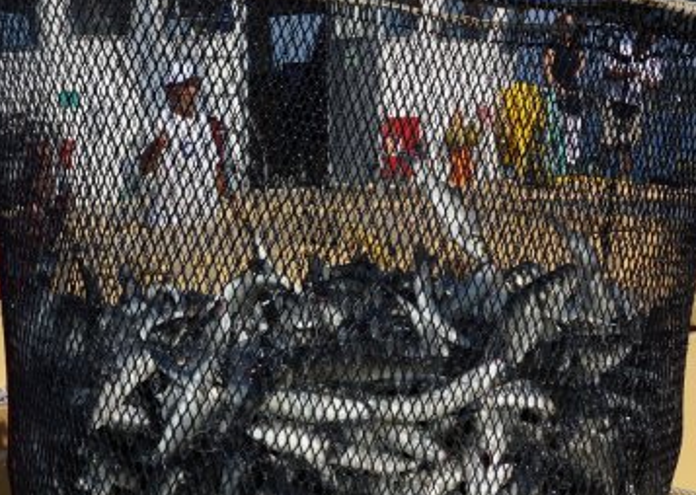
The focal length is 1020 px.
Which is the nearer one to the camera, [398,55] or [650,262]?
[398,55]

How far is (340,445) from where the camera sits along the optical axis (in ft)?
6.36

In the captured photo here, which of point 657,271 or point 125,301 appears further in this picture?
point 657,271

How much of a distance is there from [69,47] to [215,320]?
23.4 inches

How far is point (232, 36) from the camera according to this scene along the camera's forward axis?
183 centimetres

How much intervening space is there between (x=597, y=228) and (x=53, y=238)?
3.78 feet

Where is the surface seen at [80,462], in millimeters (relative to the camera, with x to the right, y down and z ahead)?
(-547, 442, 2034)

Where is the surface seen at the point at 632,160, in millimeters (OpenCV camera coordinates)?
(601, -186, 2282)

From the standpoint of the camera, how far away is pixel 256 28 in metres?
1.85

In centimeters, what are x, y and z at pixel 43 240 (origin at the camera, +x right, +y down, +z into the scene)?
(-64, -1, 210)

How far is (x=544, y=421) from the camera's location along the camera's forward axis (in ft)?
7.00

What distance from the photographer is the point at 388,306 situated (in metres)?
2.08

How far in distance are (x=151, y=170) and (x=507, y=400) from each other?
838 mm

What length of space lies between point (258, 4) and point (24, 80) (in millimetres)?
525

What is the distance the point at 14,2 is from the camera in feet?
6.36

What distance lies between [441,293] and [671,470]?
827 mm

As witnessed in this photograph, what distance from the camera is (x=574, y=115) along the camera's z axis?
2.16 m

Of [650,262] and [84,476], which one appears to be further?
[650,262]

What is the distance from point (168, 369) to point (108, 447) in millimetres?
215

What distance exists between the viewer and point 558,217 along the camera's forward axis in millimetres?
2154

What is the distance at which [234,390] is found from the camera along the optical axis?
194cm
